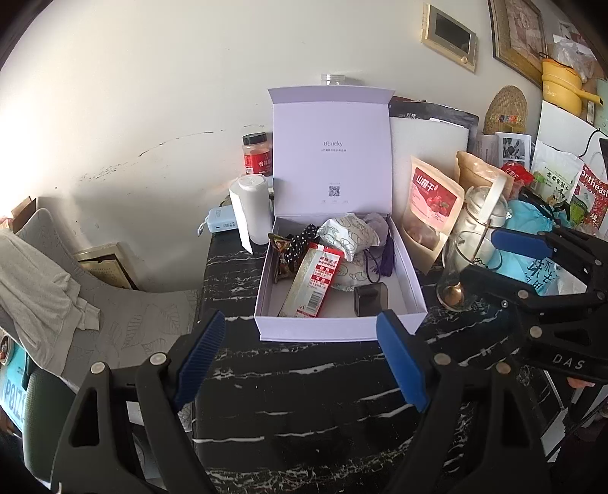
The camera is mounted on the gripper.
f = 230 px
When you look at this photo, can you tell me which of the two, the small dark case at (x=371, y=298) or the white bottle at (x=253, y=213), is positioned farther away from the camera that took it? white bottle
How far back from the lens is the red snack pouch at (x=431, y=205), in centimeters? Digits only. 33.2
Report the depth value at the patterned pouch at (x=346, y=236). Report lengths in centimeters. Digits only. 35.0
